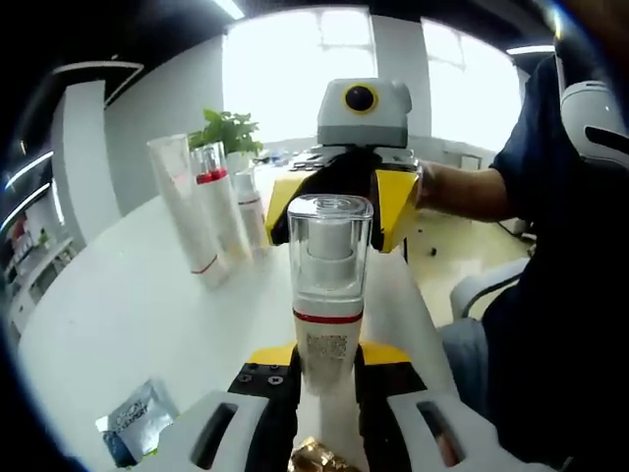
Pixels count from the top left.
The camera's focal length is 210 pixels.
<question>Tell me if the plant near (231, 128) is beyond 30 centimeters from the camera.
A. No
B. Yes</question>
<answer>B</answer>
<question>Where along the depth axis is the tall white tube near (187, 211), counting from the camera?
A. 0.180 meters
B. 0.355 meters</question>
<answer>A</answer>
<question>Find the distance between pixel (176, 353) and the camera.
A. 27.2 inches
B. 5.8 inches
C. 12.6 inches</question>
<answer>B</answer>
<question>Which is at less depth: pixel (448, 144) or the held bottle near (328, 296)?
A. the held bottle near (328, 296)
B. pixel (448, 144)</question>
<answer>A</answer>
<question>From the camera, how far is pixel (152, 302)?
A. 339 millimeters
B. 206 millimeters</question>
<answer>B</answer>
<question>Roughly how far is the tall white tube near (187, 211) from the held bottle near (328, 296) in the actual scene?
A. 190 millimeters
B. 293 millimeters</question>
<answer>A</answer>
